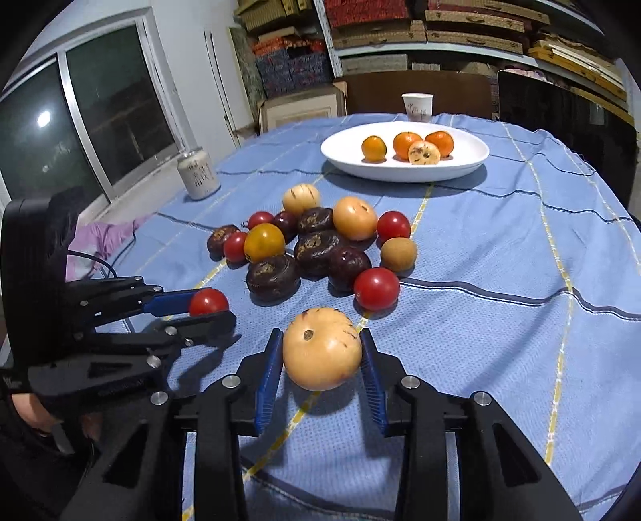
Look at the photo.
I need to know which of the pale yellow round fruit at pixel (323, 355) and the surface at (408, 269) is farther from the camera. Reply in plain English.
Of the pale yellow round fruit at pixel (323, 355) and the surface at (408, 269), the camera is farther from the surface at (408, 269).
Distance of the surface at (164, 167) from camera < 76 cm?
No
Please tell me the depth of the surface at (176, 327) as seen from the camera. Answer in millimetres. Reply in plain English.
Seen from the camera, the surface at (176, 327) lies at a depth of 126 mm.
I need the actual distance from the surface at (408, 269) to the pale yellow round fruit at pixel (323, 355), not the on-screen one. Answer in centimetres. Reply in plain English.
The surface at (408, 269) and the pale yellow round fruit at pixel (323, 355) are 11.6 cm apart.
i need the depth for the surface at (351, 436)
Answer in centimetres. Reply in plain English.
The z-distance from the camera to the surface at (351, 436) is 10.9 cm.
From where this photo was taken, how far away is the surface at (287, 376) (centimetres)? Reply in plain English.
From where the picture was taken, the surface at (287, 376) is about 14.3 cm away.
